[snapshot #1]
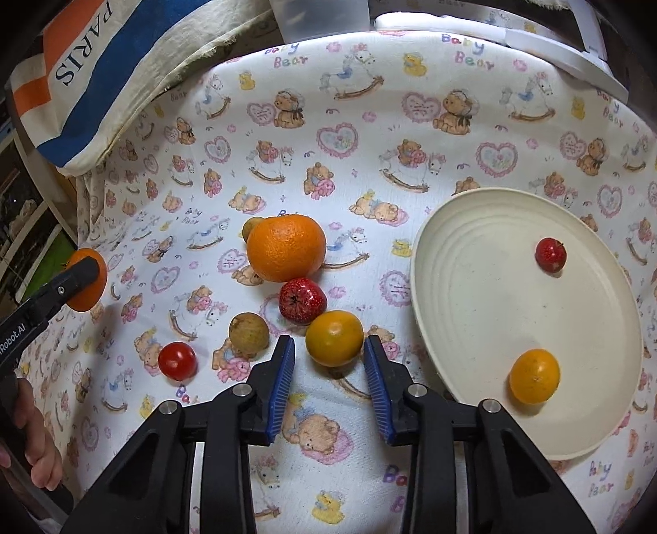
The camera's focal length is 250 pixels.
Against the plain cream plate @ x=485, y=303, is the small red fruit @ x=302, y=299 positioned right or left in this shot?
left
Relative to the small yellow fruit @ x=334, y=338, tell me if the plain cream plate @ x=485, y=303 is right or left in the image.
right
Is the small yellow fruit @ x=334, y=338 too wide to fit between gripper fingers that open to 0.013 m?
yes
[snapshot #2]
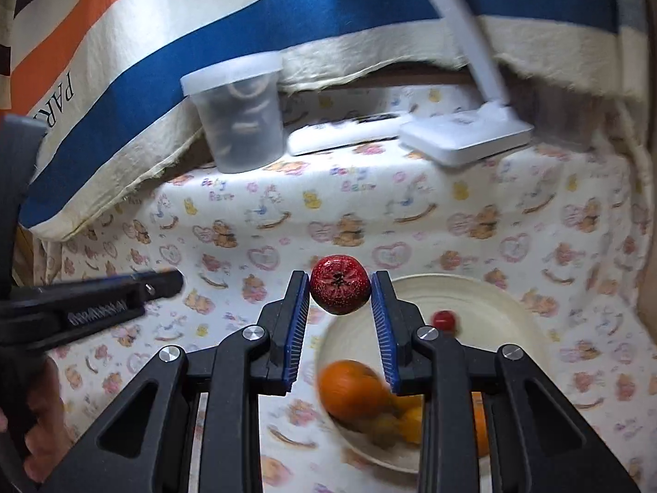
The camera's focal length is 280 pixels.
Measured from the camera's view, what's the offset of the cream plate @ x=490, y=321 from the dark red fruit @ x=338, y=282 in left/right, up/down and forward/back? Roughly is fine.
0.14 m right, then 0.07 m down, then 0.11 m forward
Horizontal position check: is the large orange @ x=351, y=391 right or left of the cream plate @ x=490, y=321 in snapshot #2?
left
